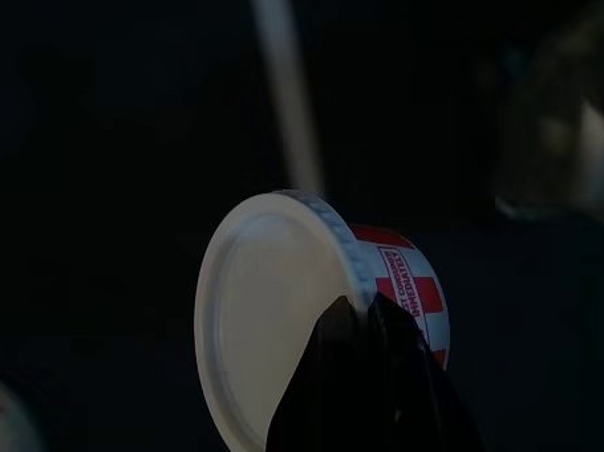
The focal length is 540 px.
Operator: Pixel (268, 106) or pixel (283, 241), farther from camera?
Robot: Pixel (268, 106).
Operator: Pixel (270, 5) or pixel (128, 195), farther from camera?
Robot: Pixel (128, 195).
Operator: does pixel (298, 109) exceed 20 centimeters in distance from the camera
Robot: Yep.
